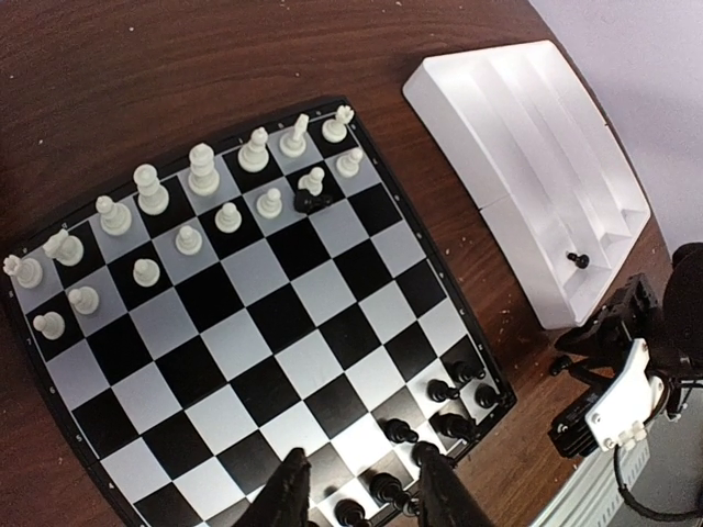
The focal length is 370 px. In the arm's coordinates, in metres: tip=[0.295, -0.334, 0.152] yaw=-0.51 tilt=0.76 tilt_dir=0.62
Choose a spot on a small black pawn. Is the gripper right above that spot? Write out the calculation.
Small black pawn: at (441, 390)
Going straight down, the gripper lands at: (285, 412)
Offset right in the picture ≈ 0.105 m
Offset up in the picture ≈ 0.011 m
Picture right, in the arm's axes = (cos(yaw), sin(yaw)) = (cos(-0.51), sin(-0.51)) = (0.873, -0.488)
Picture up, in the arm's axes = (-sin(yaw), cos(yaw)) = (0.488, 0.873)
Move = offset right × picture right + offset up × picture up = 0.105 × (0.873, -0.488) + 0.011 × (0.488, 0.873) = (0.097, -0.042) m
Goal = tip + move = (0.295, -0.334) + (0.097, -0.042) = (0.392, -0.376) m
Distance to move = √(0.097² + (-0.042)²) = 0.106 m
Lined up (within 0.02 m)? 0.106 ≥ 0.02, so no
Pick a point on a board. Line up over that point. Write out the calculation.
Board: at (303, 332)
Going straight down, the gripper lands at: (285, 412)
Offset right in the picture ≈ 0.011 m
Offset up in the picture ≈ 0.048 m
Picture right, in the arm's axes = (cos(yaw), sin(yaw)) = (cos(-0.51), sin(-0.51)) = (0.873, -0.488)
Picture up, in the arm's axes = (-sin(yaw), cos(yaw)) = (0.488, 0.873)
Move = offset right × picture right + offset up × picture up = 0.011 × (0.873, -0.488) + 0.048 × (0.488, 0.873) = (0.033, 0.037) m
Goal = tip + move = (0.295, -0.334) + (0.033, 0.037) = (0.328, -0.297) m
Distance to move = √(0.033² + 0.037²) = 0.050 m
Lined up before the move (within 0.02 m)? 0.050 ≥ 0.02, so no
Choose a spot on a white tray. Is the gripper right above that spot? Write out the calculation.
White tray: at (519, 126)
Going straight down, the gripper lands at: (285, 412)
Offset right in the picture ≈ 0.217 m
Offset up in the picture ≈ 0.258 m
Picture right, in the arm's axes = (cos(yaw), sin(yaw)) = (cos(-0.51), sin(-0.51)) = (0.873, -0.488)
Picture up, in the arm's axes = (-sin(yaw), cos(yaw)) = (0.488, 0.873)
Move = offset right × picture right + offset up × picture up = 0.217 × (0.873, -0.488) + 0.258 × (0.488, 0.873) = (0.315, 0.119) m
Goal = tip + move = (0.295, -0.334) + (0.315, 0.119) = (0.610, -0.215) m
Distance to move = √(0.315² + 0.119²) = 0.337 m
Lined up (within 0.02 m)? 0.337 ≥ 0.02, so no
